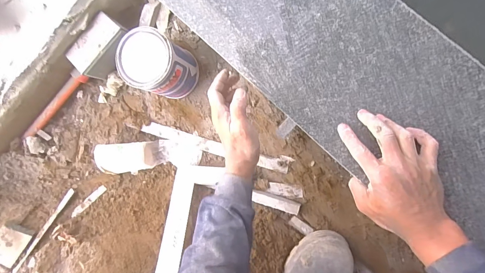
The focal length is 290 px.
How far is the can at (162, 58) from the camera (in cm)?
53.7
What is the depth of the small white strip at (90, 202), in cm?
65.7
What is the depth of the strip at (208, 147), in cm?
58.1
